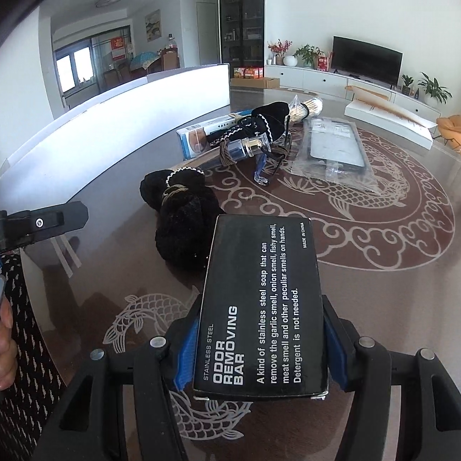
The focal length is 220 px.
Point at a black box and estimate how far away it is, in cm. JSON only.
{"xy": [261, 322], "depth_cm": 9.0}
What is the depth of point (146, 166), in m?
0.249
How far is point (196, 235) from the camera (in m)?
0.135
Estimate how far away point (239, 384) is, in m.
0.072
